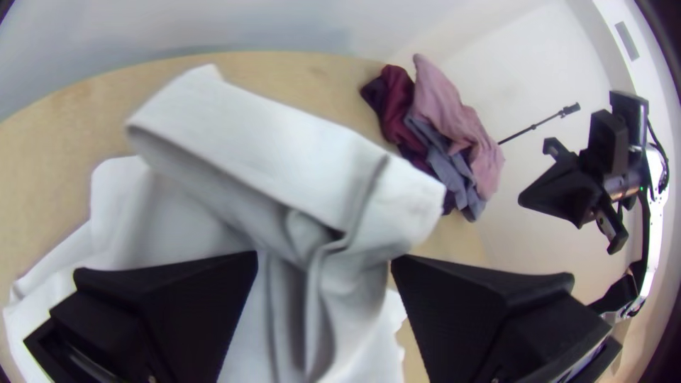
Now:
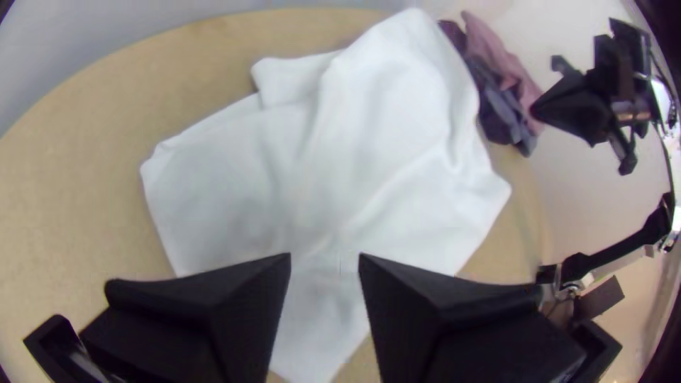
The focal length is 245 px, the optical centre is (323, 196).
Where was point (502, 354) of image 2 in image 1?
on the gripper
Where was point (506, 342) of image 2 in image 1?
on the gripper
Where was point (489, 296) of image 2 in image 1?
on the gripper
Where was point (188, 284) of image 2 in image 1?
on the gripper
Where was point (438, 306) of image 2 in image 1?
on the gripper
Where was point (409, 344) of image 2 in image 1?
on the gripper
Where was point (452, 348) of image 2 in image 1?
on the gripper
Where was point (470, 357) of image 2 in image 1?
on the gripper
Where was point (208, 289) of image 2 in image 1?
on the gripper
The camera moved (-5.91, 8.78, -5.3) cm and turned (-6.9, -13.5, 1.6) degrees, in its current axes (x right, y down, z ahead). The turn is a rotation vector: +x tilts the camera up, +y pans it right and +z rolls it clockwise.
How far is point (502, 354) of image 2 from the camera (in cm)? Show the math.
Match in image 1: it moves with the camera, so can't triangulate
Depth by eye ≈ 2.8 cm
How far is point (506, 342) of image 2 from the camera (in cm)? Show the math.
Match in image 1: it moves with the camera, so can't triangulate
Depth by eye ≈ 2.9 cm
